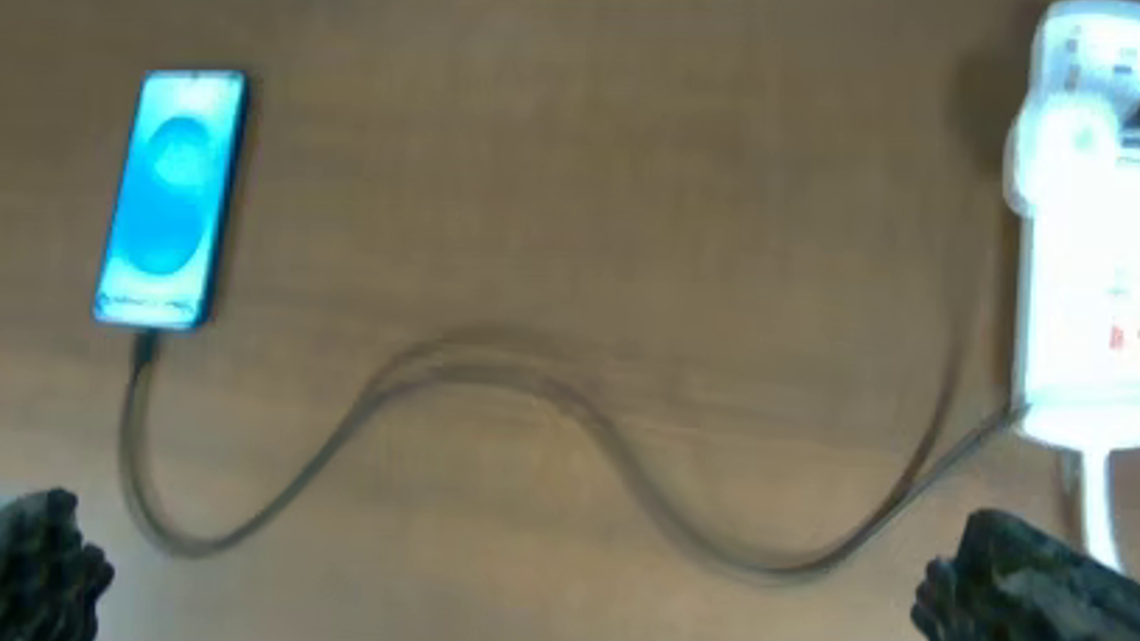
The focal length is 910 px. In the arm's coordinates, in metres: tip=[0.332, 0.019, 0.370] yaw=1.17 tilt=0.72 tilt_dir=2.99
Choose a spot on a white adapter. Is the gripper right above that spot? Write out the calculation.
White adapter: at (1096, 160)
Going straight down, the gripper lands at: (688, 479)
Gap right in the image: about 0.184 m
Gap up in the image: about 0.135 m
Image right, in the arm's axes = (cos(yaw), sin(yaw)) = (cos(1.17), sin(1.17)) = (0.390, 0.921)
Image up, in the arm's axes = (-sin(yaw), cos(yaw)) = (-0.921, 0.390)
Move = gap right * image right + gap up * image up = 0.184 * (0.390, 0.921) + 0.135 * (-0.921, 0.390) = (-0.053, 0.222) m
Target = tip + move = (0.332, 0.019) + (-0.053, 0.222) = (0.279, 0.241) m
Distance to move = sqrt((-0.053)^2 + 0.222^2) = 0.228 m
Lined up (within 0.02 m)? 0.228 >= 0.02, so no
